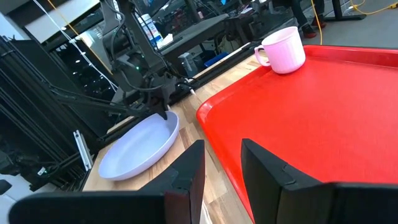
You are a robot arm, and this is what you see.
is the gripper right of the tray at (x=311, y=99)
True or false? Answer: False.
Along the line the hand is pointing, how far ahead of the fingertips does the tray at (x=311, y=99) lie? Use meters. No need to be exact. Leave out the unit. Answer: 0.27
